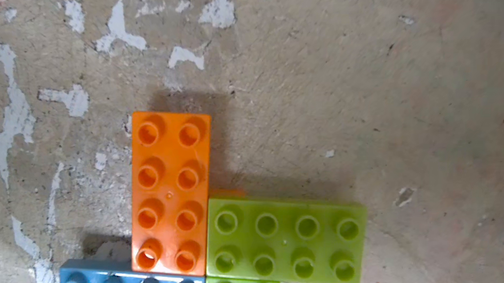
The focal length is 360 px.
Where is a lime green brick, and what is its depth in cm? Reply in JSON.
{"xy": [280, 240], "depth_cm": 14.7}
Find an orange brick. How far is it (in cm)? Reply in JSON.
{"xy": [169, 136], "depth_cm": 14.4}
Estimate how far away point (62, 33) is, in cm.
15.9
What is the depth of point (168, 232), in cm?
15.0
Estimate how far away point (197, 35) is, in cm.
15.6
